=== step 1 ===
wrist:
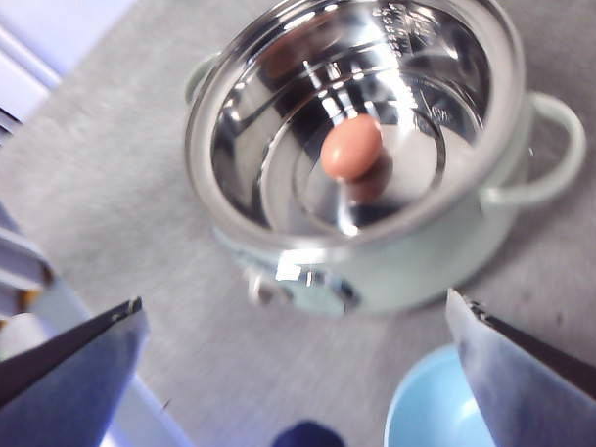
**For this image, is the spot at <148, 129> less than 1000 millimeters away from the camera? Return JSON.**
{"estimate": true}

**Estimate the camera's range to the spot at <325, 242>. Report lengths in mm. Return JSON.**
{"estimate_mm": 258}

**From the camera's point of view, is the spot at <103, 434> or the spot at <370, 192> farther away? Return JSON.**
{"estimate": "spot at <370, 192>"}

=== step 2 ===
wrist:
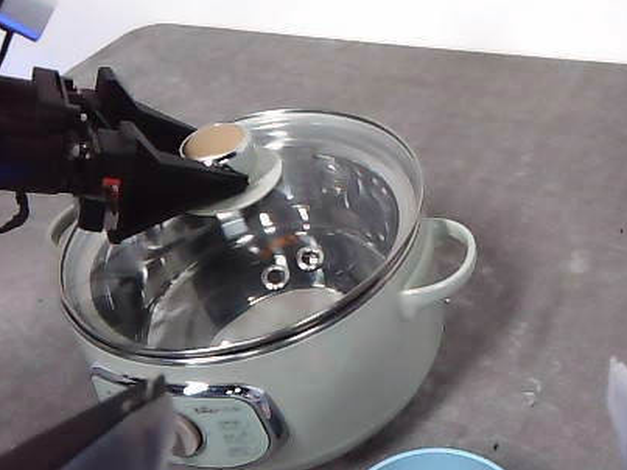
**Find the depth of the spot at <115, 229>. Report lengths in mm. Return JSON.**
{"estimate_mm": 421}

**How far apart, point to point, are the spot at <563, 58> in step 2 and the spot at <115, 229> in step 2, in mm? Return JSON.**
{"estimate_mm": 597}

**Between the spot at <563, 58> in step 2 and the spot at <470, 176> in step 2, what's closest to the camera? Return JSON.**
{"estimate": "spot at <470, 176> in step 2"}

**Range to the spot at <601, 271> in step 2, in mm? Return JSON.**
{"estimate_mm": 545}

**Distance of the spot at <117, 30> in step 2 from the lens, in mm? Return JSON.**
{"estimate_mm": 1164}

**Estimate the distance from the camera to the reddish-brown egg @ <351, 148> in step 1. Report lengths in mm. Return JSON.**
{"estimate_mm": 339}

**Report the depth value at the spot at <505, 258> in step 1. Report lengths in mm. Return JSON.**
{"estimate_mm": 344}

